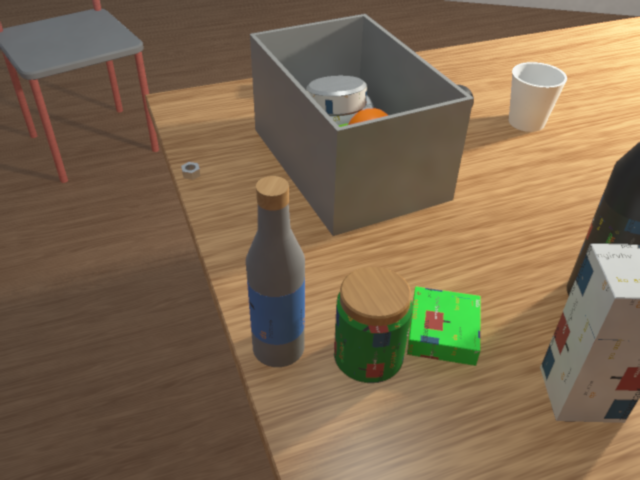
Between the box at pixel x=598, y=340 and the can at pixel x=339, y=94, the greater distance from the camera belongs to the can.
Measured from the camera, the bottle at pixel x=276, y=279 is sixty-two centimetres away.
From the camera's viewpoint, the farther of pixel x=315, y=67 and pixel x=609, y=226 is pixel x=315, y=67.
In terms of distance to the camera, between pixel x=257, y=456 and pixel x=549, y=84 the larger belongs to pixel x=257, y=456.
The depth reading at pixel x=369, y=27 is one hundred two centimetres.
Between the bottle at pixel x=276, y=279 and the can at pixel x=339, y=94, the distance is thirty-five centimetres.
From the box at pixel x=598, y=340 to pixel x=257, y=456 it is one hundred nineteen centimetres.
